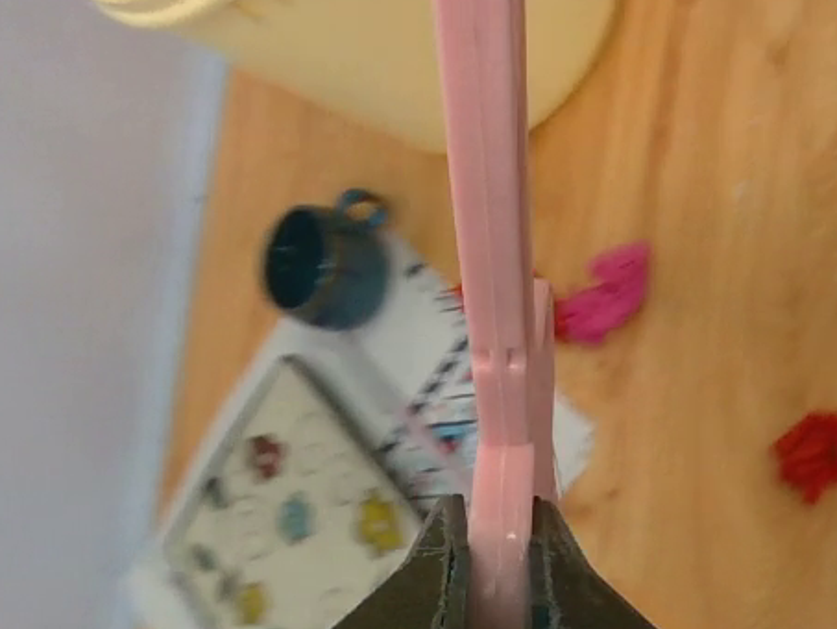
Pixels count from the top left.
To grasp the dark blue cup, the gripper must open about 8.9 cm.
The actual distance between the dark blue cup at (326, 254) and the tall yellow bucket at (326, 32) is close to 21.5 cm.
